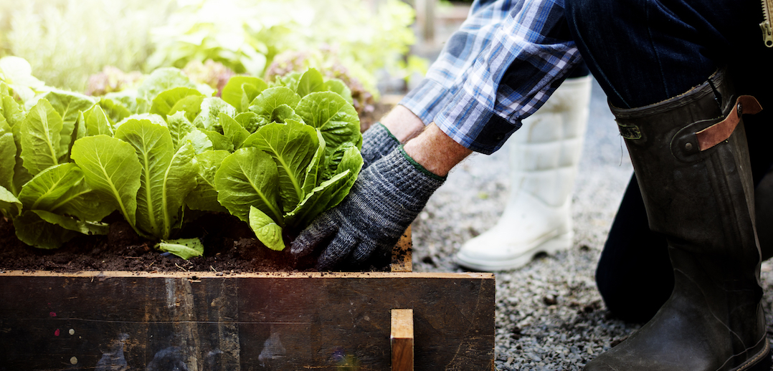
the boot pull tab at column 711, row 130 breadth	2.8 cm
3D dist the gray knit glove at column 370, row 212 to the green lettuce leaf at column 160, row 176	24.0 cm
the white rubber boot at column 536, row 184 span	38.3 cm
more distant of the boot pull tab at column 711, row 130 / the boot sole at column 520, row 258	The boot sole
